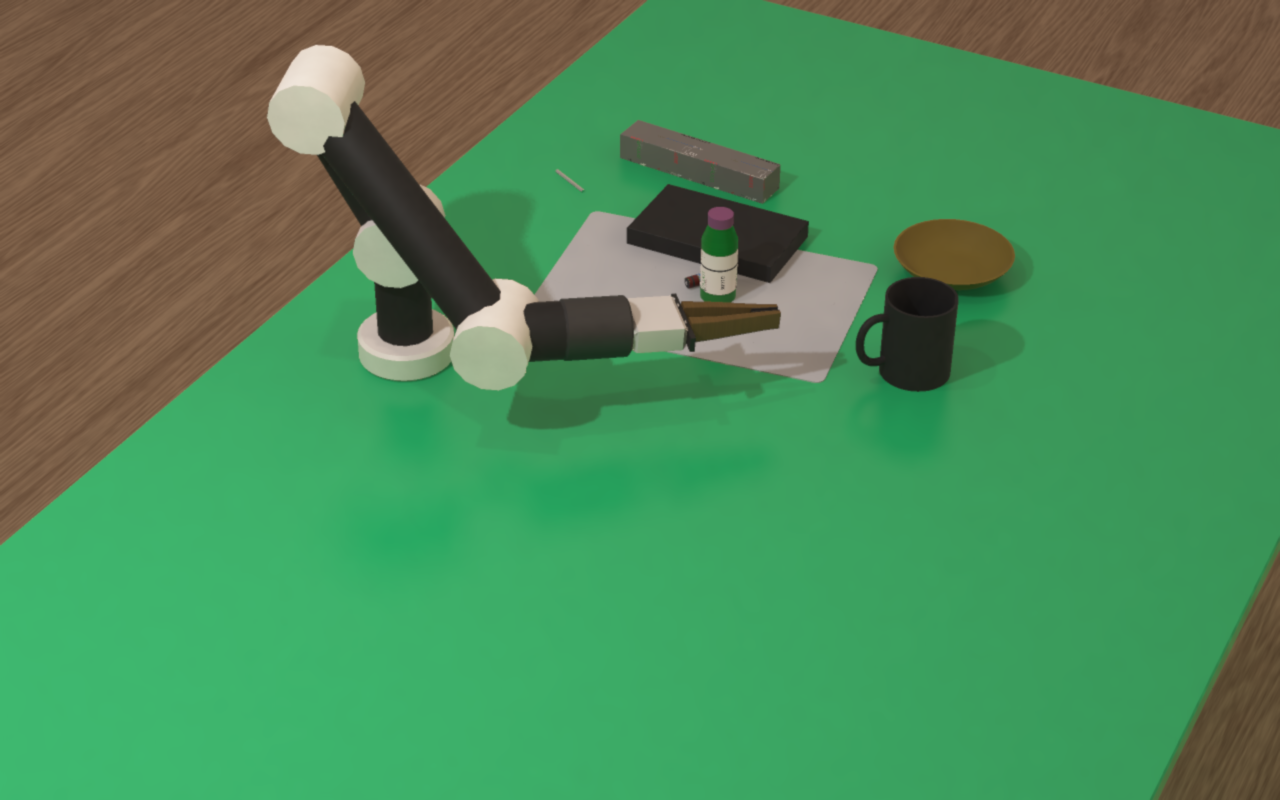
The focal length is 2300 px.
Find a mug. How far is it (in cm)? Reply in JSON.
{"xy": [914, 334], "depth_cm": 256.3}
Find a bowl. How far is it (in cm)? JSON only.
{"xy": [954, 252], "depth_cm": 283.6}
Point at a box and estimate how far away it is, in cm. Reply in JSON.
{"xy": [687, 224], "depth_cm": 284.0}
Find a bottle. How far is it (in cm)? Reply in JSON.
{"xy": [719, 257], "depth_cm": 270.1}
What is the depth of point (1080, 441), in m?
2.537
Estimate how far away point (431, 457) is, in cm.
250.3
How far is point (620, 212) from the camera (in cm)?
291.0
